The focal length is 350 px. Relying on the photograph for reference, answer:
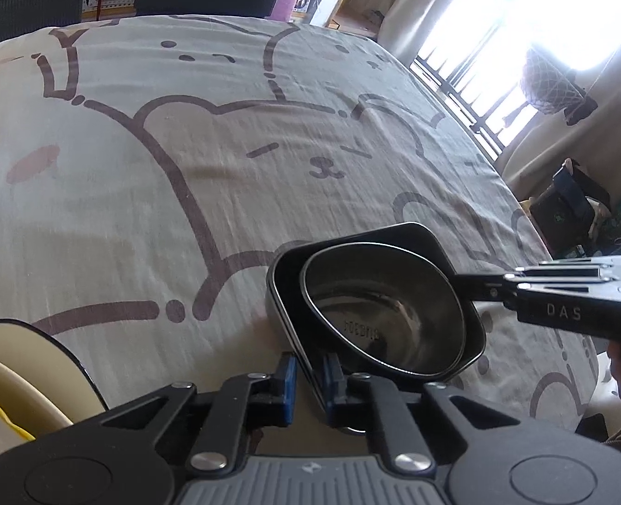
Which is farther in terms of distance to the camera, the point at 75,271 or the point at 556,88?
the point at 556,88

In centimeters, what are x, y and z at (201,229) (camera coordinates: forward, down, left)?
(23.2, -1.7, 7.5)

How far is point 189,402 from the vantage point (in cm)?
8.0

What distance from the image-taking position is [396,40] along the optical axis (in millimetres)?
2274

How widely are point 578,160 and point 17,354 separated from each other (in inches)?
91.73

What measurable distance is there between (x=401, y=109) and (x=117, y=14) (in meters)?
1.857

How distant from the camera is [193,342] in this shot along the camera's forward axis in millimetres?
191

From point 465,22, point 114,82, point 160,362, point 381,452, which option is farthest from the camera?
point 465,22

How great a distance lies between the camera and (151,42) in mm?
331

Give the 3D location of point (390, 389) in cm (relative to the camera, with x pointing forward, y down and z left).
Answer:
(8.8, 3.7, -2.2)

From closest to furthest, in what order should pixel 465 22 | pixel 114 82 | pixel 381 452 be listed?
pixel 381 452 < pixel 114 82 < pixel 465 22

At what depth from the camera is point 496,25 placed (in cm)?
186.9

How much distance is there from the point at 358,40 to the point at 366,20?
2472 millimetres

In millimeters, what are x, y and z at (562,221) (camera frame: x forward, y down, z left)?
(1431, -188, -1294)

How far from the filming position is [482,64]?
2.115m

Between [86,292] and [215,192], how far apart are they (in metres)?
0.120

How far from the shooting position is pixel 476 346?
190 millimetres

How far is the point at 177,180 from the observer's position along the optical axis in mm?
246

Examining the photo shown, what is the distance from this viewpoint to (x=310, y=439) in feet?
0.606

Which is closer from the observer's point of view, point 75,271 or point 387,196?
point 75,271

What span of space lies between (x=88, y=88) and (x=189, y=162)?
15.2cm

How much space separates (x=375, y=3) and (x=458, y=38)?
0.776m

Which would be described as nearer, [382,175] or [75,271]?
[75,271]
